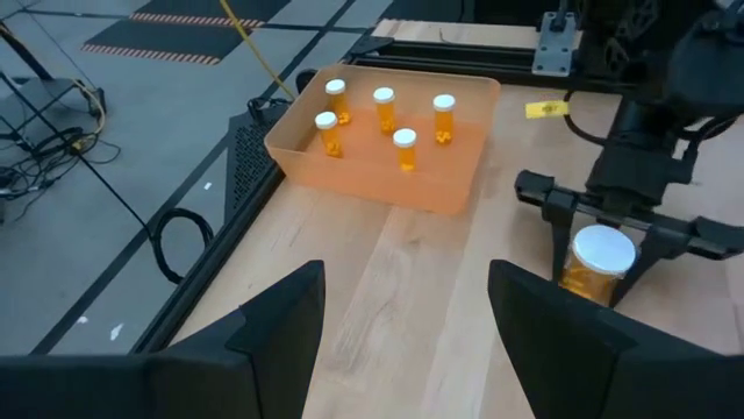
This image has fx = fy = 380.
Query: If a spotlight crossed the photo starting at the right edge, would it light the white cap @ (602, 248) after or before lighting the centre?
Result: before
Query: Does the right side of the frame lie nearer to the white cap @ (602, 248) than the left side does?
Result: yes
